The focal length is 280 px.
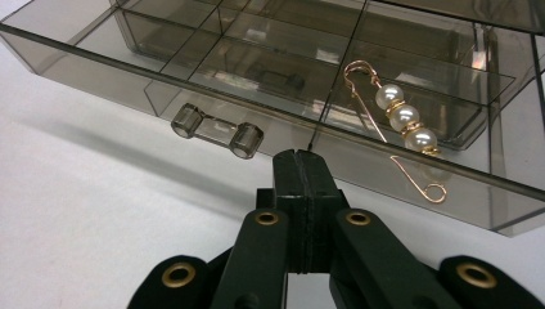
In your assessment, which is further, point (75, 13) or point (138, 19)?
point (138, 19)

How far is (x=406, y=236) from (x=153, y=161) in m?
0.14

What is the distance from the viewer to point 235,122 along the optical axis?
0.327 feet

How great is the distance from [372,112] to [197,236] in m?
0.12

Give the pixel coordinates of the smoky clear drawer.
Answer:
(82, 61)

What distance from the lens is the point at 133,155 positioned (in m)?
0.15

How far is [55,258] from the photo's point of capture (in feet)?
0.40

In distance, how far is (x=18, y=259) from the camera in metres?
0.12

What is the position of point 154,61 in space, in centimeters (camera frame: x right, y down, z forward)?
(-8.4, -6.7, 20.0)

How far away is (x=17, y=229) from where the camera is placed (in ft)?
0.43

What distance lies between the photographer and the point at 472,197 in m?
0.08

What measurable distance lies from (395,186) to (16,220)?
6.64 inches

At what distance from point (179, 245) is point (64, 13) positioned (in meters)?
0.14

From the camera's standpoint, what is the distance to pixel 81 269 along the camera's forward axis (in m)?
0.12

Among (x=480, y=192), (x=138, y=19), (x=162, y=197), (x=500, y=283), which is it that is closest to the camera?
(x=500, y=283)

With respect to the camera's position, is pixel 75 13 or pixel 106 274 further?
pixel 75 13

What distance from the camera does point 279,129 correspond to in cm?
9.5

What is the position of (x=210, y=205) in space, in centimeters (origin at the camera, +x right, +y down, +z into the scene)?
(-3.1, 2.6, 14.0)
